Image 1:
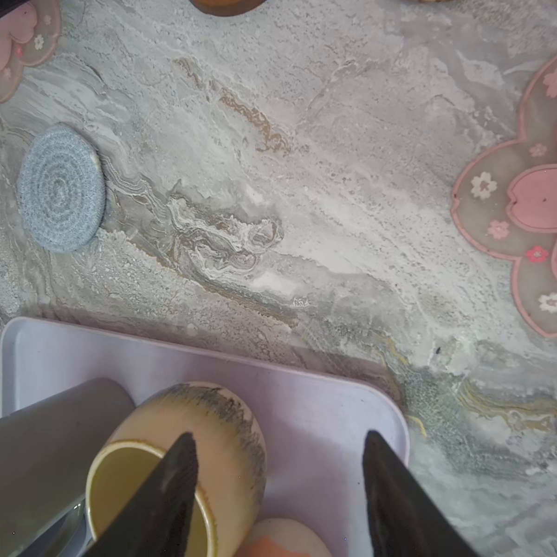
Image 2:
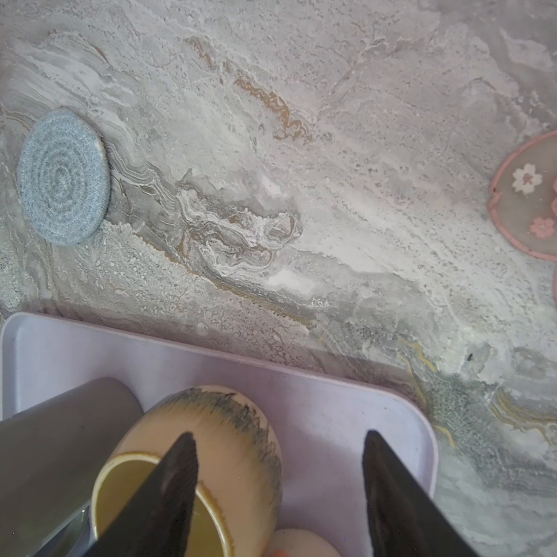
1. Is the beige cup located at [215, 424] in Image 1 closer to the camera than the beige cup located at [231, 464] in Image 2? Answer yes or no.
No
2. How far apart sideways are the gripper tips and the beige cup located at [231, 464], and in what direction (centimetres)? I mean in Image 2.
2.2 centimetres left
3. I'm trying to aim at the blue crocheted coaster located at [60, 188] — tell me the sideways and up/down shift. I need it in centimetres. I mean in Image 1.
19.8 centimetres left; 2.1 centimetres up
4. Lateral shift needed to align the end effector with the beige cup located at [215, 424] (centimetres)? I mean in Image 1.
3.5 centimetres left
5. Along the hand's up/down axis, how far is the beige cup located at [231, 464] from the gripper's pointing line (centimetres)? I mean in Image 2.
6.8 centimetres down
